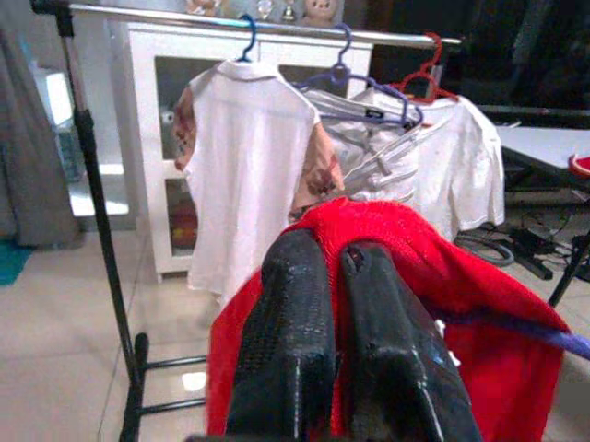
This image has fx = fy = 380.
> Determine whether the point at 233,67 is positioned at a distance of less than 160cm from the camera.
yes
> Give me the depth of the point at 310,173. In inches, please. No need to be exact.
about 27in
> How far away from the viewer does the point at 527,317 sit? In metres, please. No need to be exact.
about 0.11m
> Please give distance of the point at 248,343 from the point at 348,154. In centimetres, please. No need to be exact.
about 76cm
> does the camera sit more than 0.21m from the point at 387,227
no
